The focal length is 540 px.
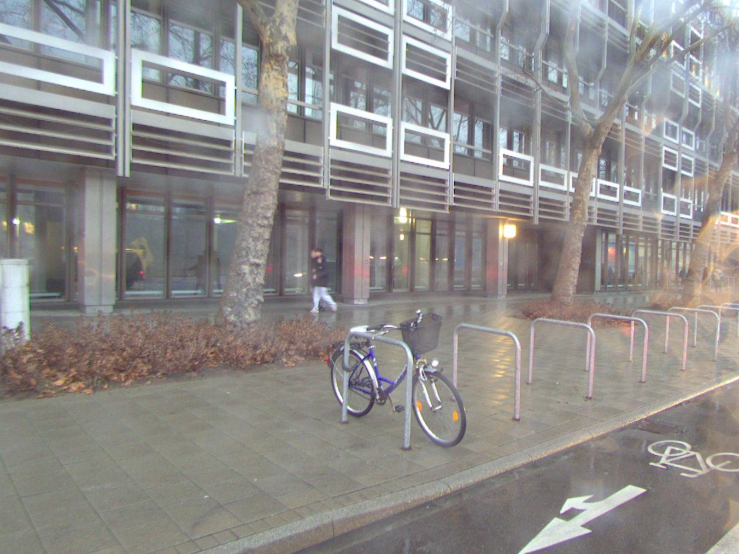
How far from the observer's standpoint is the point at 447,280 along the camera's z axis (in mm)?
24261

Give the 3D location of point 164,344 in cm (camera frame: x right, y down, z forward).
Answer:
(-288, 91, 781)

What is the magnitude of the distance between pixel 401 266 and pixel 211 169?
1351 centimetres

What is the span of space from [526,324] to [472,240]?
49.5 ft

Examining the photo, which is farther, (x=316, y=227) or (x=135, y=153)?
(x=316, y=227)

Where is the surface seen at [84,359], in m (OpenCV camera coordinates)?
(-3.00, 0.84, 5.91)

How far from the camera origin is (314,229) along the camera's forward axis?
749 inches

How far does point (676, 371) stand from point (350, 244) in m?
10.9

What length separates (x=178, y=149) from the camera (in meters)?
11.9

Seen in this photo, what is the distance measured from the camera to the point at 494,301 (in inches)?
767

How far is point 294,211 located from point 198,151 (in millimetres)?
6108

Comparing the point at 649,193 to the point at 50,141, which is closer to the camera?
the point at 50,141

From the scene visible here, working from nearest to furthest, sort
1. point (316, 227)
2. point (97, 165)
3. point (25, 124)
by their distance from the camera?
point (25, 124) < point (97, 165) < point (316, 227)

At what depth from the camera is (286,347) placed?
26.0 ft

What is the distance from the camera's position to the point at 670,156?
29050 millimetres

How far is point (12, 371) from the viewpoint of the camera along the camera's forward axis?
5.92 meters

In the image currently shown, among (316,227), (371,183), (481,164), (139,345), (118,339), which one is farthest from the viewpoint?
(316,227)

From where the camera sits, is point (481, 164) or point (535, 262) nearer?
point (481, 164)

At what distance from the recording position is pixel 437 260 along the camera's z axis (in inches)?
1004

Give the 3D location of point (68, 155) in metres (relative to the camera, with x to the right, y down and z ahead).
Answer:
(-6.17, -2.41, 11.47)

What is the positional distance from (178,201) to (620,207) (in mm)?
19895

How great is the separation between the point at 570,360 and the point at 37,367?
7.43m

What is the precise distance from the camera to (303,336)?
7.94 m
